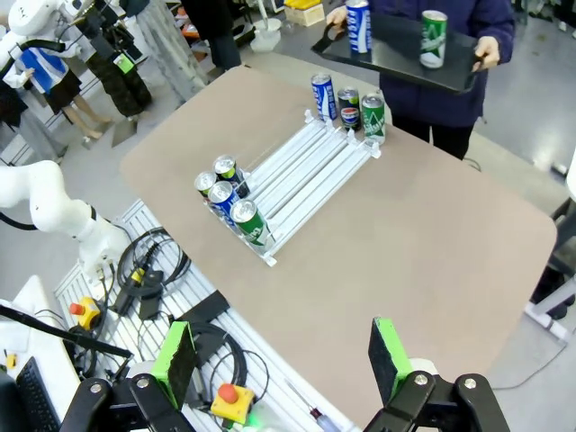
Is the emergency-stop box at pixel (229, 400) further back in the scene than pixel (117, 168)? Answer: No
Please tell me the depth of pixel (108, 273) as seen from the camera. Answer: It's about 92.4 cm away.
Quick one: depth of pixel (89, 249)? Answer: Close to 88.1 cm.
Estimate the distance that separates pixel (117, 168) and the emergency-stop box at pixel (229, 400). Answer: Roughly 256.1 cm in a straight line.
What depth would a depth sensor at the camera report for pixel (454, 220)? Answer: 63.5 cm.
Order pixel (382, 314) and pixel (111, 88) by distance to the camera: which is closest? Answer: It's pixel (382, 314).
